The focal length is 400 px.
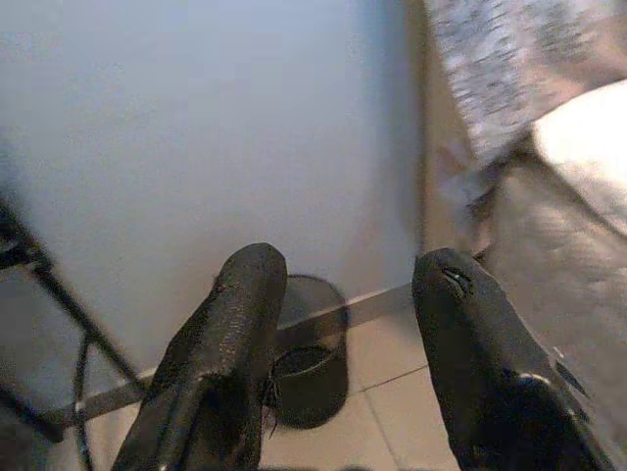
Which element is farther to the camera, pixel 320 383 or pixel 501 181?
pixel 320 383

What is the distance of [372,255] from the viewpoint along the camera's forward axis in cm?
91.8

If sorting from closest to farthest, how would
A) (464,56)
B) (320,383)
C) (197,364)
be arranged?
(197,364) < (464,56) < (320,383)

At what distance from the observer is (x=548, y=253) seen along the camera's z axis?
0.598 metres

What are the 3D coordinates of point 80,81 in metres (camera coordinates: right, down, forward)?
(-0.364, -0.239, 0.622)

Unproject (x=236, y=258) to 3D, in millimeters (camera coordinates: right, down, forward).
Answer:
(-18, 5, 91)

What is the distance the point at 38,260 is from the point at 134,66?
36.6 cm

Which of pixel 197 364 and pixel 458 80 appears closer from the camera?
pixel 197 364

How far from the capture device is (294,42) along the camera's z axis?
660mm

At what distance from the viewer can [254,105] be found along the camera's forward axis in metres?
0.702

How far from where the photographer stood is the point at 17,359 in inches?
32.67

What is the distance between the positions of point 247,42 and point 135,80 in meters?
0.187

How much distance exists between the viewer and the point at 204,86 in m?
0.666

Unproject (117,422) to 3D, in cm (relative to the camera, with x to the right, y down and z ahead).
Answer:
(-46.0, 42.8, 93.1)

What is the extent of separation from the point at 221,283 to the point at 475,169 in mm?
605

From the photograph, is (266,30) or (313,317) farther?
(313,317)

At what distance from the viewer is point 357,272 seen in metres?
0.930

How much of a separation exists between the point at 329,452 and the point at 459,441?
2.935 feet

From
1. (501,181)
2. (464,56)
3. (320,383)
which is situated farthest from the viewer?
(320,383)

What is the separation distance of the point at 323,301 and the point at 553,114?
58.4cm

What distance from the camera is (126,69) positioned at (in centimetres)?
62.6

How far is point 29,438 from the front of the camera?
0.937 m

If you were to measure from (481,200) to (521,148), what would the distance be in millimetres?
119
